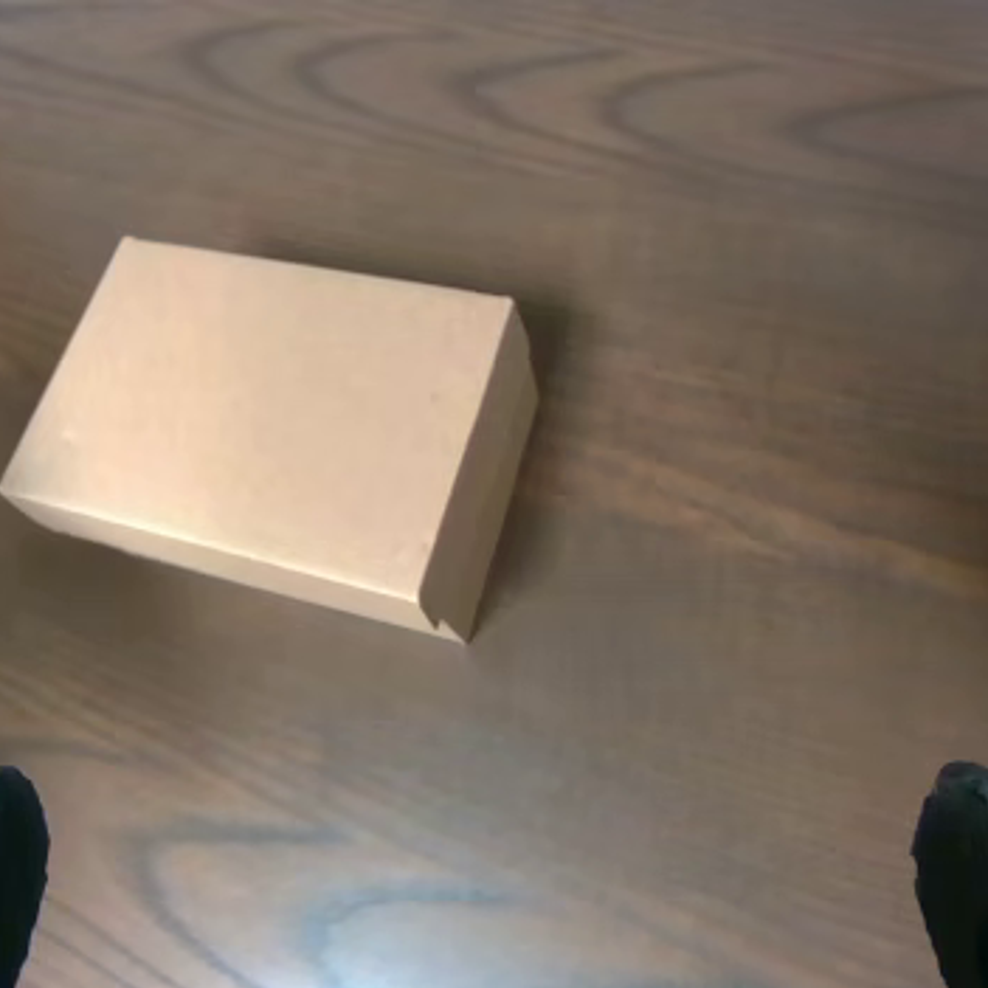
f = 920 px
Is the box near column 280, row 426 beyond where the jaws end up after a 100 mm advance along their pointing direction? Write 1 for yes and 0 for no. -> 1
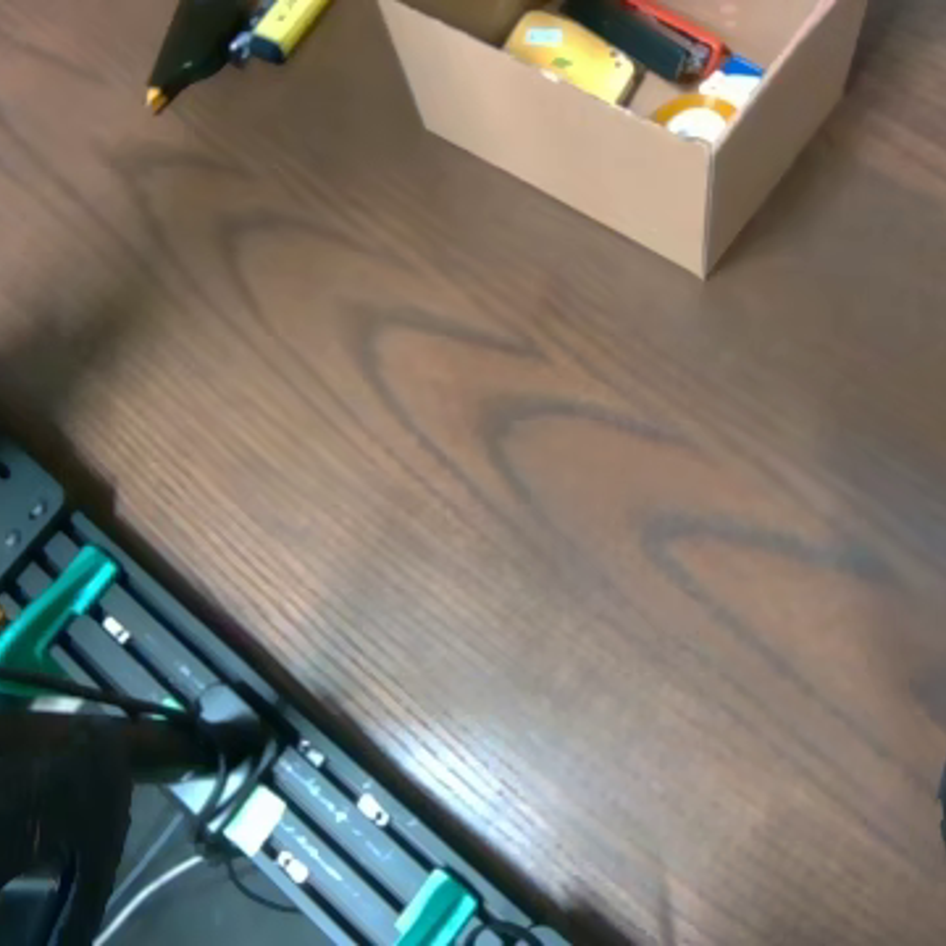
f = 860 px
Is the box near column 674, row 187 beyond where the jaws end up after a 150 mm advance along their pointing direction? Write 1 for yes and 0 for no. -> 1
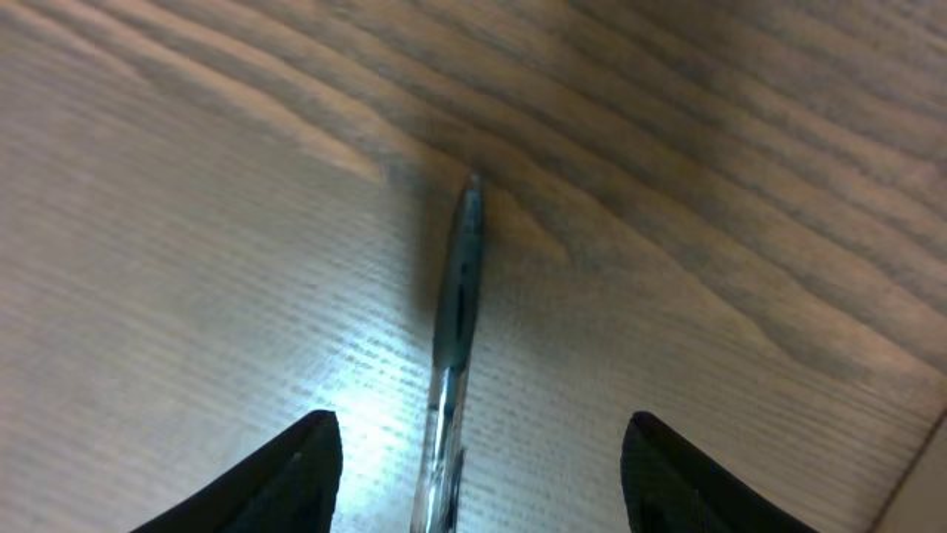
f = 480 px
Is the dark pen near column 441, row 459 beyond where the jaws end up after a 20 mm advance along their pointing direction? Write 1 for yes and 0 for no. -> 1
